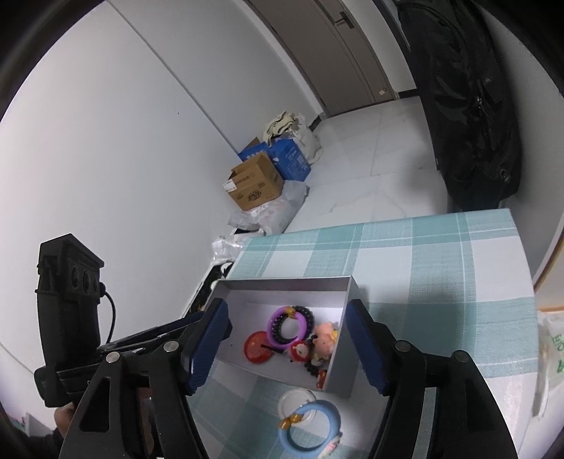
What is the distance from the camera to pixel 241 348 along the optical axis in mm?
259

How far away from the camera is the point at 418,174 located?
34.97 inches

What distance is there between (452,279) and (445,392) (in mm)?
167

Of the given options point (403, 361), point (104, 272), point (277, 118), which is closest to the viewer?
point (403, 361)

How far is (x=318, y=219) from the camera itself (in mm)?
1079

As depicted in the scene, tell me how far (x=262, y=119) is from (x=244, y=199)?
0.807 metres

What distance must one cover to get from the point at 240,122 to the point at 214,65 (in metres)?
0.535

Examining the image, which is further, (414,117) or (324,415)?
(414,117)

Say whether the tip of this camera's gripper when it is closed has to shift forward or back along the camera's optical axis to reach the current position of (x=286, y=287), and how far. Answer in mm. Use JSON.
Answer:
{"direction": "forward", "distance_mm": 101}

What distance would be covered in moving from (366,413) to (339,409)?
27mm

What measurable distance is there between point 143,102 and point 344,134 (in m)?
1.526

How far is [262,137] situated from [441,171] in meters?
1.401

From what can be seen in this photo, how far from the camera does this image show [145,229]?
0.887 meters

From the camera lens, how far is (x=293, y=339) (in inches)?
8.85

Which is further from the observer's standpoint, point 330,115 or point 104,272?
point 330,115

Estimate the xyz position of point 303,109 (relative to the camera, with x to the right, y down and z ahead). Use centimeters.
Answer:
(16.7, -142.4, 197.7)

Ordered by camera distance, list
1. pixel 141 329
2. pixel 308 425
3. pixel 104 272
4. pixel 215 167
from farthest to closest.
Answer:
pixel 215 167 → pixel 141 329 → pixel 104 272 → pixel 308 425

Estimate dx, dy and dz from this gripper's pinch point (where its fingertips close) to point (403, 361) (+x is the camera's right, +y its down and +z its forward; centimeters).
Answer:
(4.1, 0.5, -6.7)

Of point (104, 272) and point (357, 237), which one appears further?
point (104, 272)

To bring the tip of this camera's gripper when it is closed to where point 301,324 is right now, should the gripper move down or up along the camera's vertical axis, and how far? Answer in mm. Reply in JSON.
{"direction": "down", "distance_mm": 49}

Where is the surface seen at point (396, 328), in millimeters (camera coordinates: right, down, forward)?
(104, 80, 179)

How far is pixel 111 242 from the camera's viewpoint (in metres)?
0.753

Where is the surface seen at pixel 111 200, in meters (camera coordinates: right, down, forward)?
(-0.813, -0.206, 0.745)

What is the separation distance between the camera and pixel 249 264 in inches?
14.70

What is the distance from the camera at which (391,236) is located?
0.834 ft

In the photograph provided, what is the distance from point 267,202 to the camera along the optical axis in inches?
46.77

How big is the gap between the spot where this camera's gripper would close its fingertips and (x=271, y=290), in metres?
0.123
